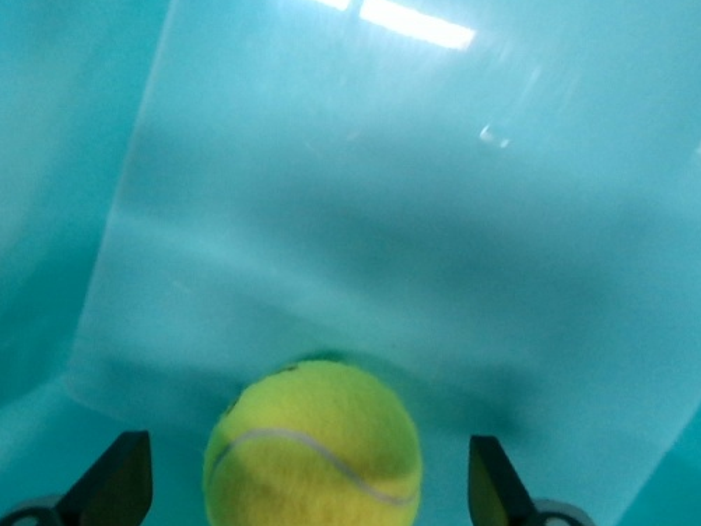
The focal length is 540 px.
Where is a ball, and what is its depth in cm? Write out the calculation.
Position in the image: (314, 455)
Endpoints: (204, 472), (421, 472)
Span in the image = 421 - 204 = 217 px
Physical span ≈ 6.6 cm
Distance = focal length × physical span / span in the image = 540 × 6.6 / 217 = 16.4 cm
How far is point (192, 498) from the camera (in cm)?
19.3
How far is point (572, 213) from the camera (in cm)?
17.7
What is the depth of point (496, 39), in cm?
16.4
